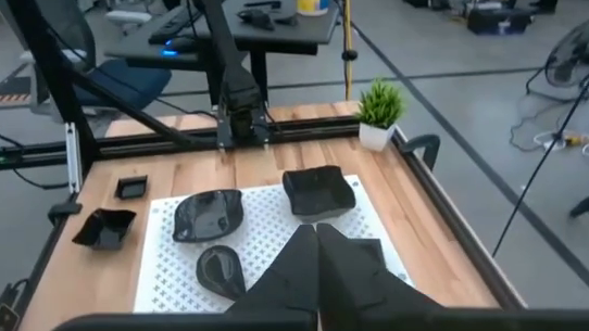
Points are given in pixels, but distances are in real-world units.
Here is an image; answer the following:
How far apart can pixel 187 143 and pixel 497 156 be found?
83.12 inches

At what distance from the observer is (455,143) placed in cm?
238.7

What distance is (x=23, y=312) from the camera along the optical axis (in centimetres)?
50.7

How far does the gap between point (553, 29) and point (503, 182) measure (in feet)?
10.625

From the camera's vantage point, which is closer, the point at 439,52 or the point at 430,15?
the point at 439,52

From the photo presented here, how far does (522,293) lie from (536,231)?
423mm

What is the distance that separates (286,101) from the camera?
2.856 m

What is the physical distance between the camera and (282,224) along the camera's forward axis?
0.477 m

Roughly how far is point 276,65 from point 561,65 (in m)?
2.361

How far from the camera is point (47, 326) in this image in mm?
492

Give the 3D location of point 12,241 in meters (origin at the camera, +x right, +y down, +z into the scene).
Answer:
(-1.361, 0.367, 1.625)

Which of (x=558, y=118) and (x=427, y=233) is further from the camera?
(x=558, y=118)

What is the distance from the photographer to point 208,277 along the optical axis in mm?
384

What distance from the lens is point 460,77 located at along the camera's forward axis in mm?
3200

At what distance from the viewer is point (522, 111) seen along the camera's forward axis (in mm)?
2734

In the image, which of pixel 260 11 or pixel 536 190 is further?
pixel 536 190

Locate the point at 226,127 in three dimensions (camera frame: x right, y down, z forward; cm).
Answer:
(-16.8, -9.3, 86.8)

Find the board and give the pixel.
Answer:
(264,266)
